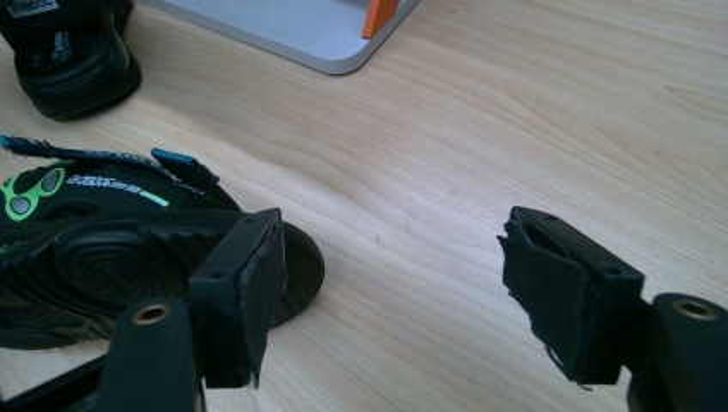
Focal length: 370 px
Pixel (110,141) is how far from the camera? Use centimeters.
The depth is 25.7 cm.
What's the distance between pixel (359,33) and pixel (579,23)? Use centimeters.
Best guess: 16.4 cm.
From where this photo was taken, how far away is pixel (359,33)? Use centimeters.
Roughly 27.1 cm.
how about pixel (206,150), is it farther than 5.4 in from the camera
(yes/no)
Yes
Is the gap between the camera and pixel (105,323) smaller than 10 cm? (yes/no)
No
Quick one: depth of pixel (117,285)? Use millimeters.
Estimated at 133 mm.
